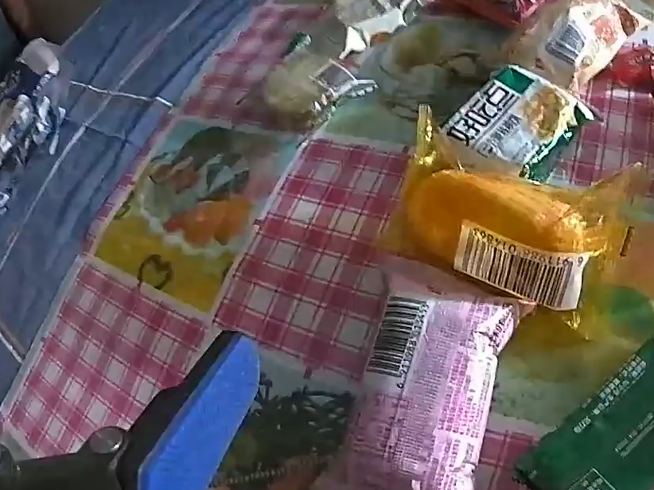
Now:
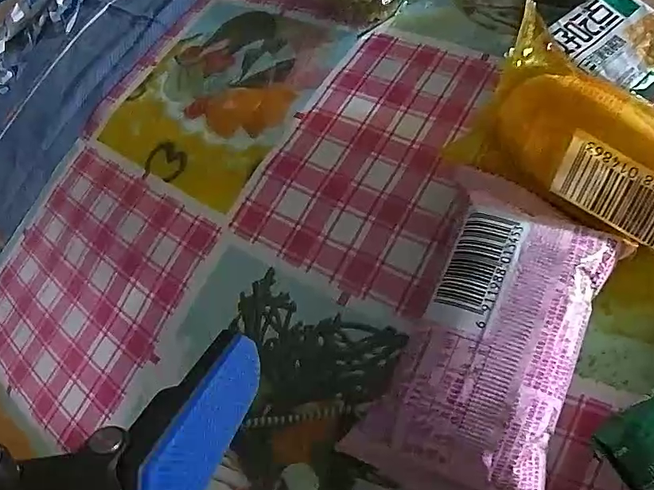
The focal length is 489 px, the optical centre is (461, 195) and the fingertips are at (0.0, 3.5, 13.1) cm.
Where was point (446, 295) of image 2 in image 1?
[373, 365]
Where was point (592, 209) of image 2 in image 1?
[489, 280]
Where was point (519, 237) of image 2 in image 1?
[426, 313]
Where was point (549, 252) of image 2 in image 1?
[450, 322]
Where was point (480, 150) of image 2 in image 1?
[399, 240]
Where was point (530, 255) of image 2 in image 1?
[435, 327]
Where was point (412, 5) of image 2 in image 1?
[341, 109]
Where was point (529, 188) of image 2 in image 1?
[440, 266]
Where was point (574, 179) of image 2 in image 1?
[470, 258]
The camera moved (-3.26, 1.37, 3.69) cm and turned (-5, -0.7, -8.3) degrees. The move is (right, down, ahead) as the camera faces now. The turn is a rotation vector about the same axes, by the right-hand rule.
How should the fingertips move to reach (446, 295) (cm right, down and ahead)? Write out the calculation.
Same point in image 1: (373, 365)
Lens distortion: small
With the camera's turn undone = (373, 365) rotated by (5, 0.7, 8.3) degrees = (361, 305)
Disparity in x = 361 − 446 = -85 px
Pixels from centre = 361 − 461 = -100 px
Depth = (focal length × move right − pixels from centre × move ahead) / disparity = (489 × (-3.26) − (-100) × 3.69) / (-85) = (-1594.14 − (-369)) / (-85) = -1225.14 / (-85) = 14.4 cm
Right of the camera = (x − centre x) × depth / focal length = (446 − 461) × 14.4 / 489 = -0.4 cm
Down from the camera = (y − centre y) × depth / focal length = (295 − 195) × 14.4 / 489 = 2.9 cm
From the fingertips = (right, down, depth) − fingertips = (-0.4, 2.9, 14.4) − (0.0, 3.5, 13.1) = (-0.4, -0.6, 1.3) cm
If I closed now, would that point be between the fingertips? maybe
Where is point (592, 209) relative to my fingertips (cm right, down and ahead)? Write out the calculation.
Same point in image 1: (489, 280)
Lens distortion: small
With the camera's turn undone = (489, 280) rotated by (5, 0.7, 8.3) degrees = (485, 240)
Disparity in x = 485 − 592 = -107 px
Pixels from centre = 485 − 461 = 24 px
Depth = (focal length × move right − pixels from centre × move ahead) / disparity = (489 × (-3.26) − 24 × 3.69) / (-107) = (-1594.14 − 88.56) / (-107) = -1682.7 / (-107) = 15.7 cm
Right of the camera = (x − centre x) × depth / focal length = (592 − 461) × 15.7 / 489 = 4.2 cm
Down from the camera = (y − centre y) × depth / focal length = (209 − 195) × 15.7 / 489 = 0.4 cm
From the fingertips = (right, down, depth) − fingertips = (4.2, 0.4, 15.7) − (0.0, 3.5, 13.1) = (4.2, -3.1, 2.6) cm
If I closed now, would that point be between the fingertips? no
